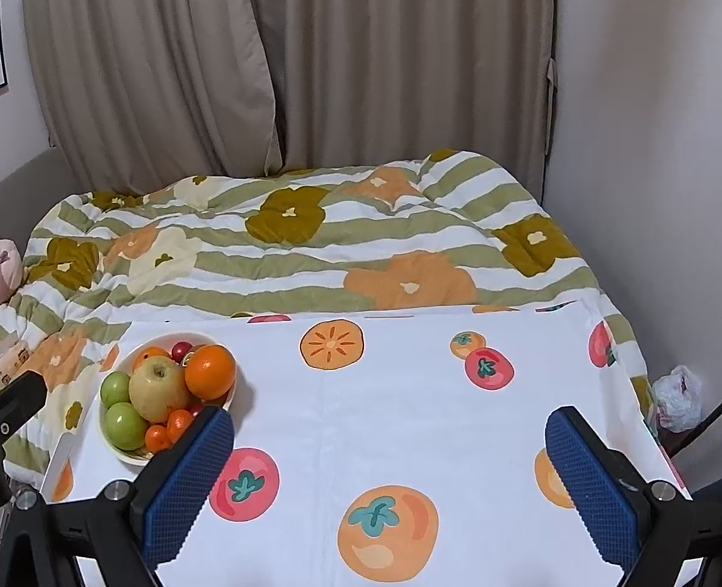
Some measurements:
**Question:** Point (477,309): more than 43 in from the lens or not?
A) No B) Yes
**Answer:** A) No

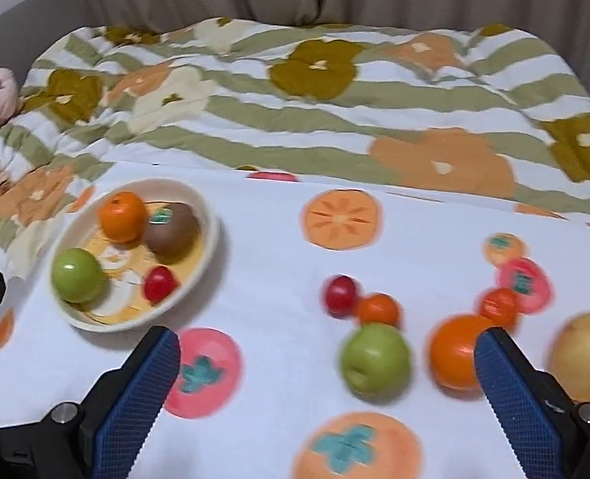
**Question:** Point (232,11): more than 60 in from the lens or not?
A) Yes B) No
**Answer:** B) No

